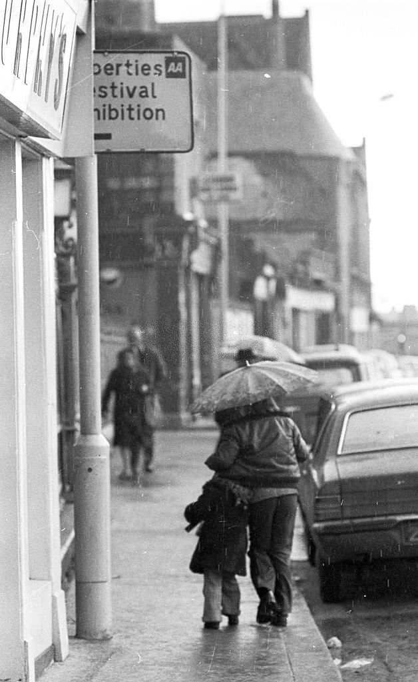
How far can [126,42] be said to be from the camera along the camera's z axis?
32.7 metres

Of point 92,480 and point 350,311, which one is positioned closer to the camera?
point 92,480

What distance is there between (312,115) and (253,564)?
201ft

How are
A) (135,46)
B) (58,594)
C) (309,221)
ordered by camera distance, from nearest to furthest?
(58,594) < (135,46) < (309,221)

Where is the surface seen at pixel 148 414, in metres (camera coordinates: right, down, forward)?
(-0.79, 0.96, 18.00)

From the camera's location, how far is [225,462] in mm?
8102

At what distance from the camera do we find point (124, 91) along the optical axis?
26.7 ft

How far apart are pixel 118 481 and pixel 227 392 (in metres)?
9.48

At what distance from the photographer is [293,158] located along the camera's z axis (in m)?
66.1

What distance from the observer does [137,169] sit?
3316cm

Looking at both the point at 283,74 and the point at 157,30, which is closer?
the point at 157,30

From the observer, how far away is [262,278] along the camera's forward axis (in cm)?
4809

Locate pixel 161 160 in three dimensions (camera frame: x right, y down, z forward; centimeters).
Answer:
(-115, -436, 3309)

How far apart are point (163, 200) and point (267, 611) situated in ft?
82.7

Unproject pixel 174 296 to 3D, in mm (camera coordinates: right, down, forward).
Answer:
(-815, -1068, 32625)

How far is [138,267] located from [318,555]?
77.0 feet

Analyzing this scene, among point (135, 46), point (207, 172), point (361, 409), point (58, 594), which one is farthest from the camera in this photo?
point (207, 172)

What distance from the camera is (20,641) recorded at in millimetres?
6414

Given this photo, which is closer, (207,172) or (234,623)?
(234,623)

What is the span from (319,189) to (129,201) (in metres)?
38.0

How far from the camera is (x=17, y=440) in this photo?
6.39 meters

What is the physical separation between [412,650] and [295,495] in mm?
1151

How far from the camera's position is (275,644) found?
7.72m
